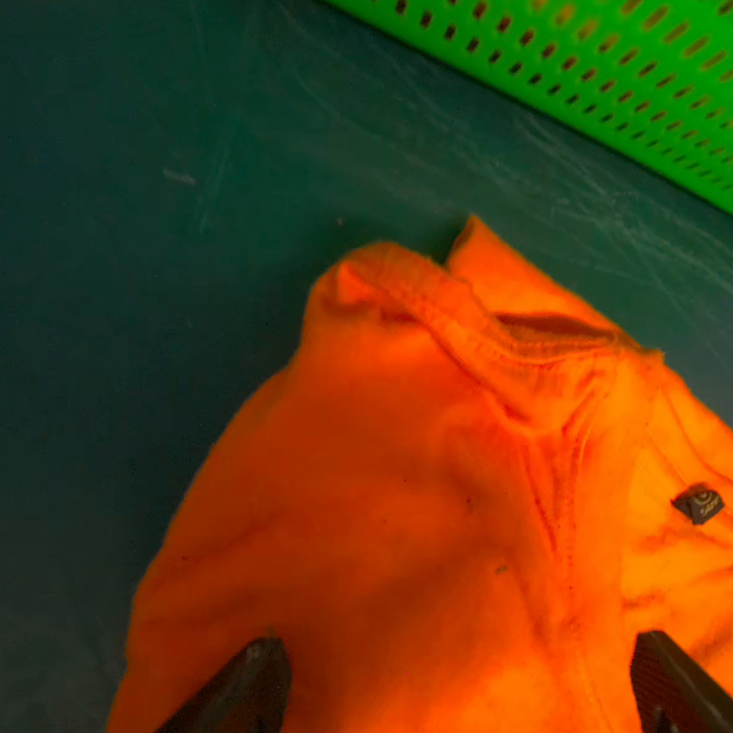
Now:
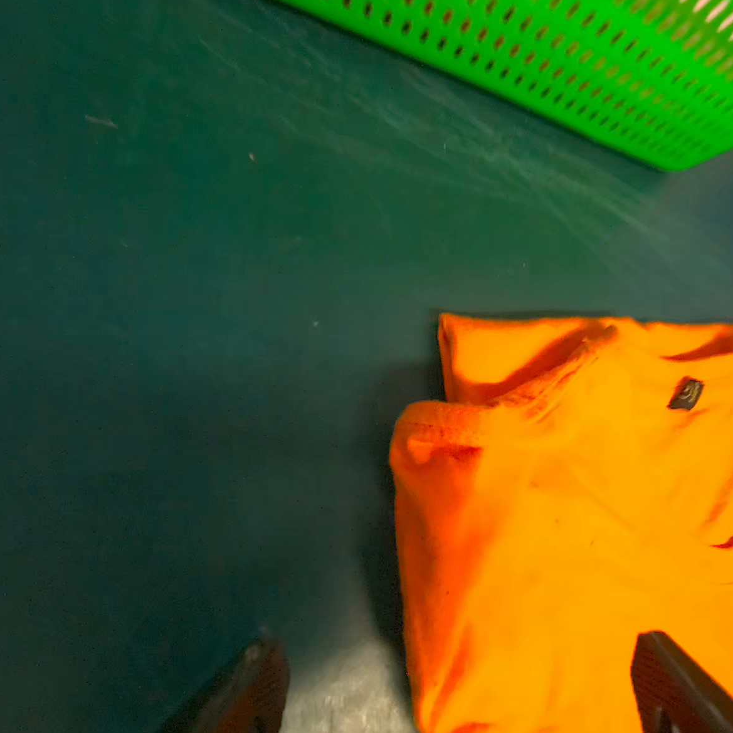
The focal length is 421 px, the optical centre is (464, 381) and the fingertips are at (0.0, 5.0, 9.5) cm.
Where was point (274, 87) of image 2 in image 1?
[374, 138]
